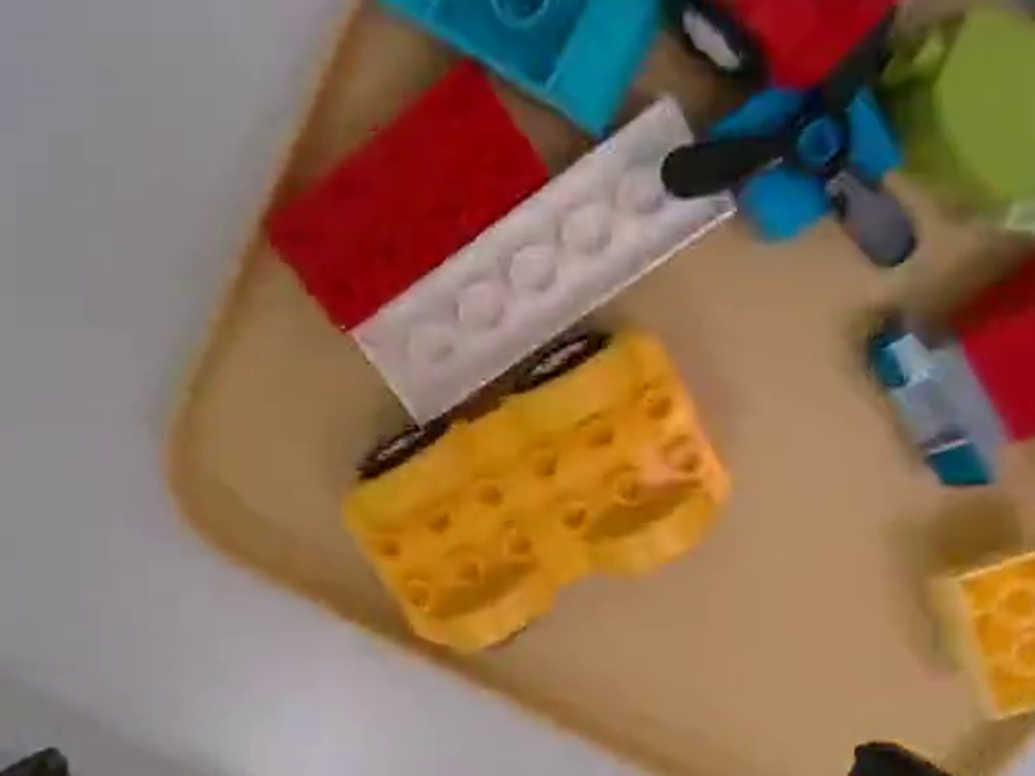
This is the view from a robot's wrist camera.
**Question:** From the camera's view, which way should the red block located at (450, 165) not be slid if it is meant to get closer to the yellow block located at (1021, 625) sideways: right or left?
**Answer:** left

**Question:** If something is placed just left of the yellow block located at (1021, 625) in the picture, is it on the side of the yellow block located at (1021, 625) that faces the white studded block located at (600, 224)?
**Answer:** yes

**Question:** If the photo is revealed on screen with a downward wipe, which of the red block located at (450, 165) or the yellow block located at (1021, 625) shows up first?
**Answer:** the red block

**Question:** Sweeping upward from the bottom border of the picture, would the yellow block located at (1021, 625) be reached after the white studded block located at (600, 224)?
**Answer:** no

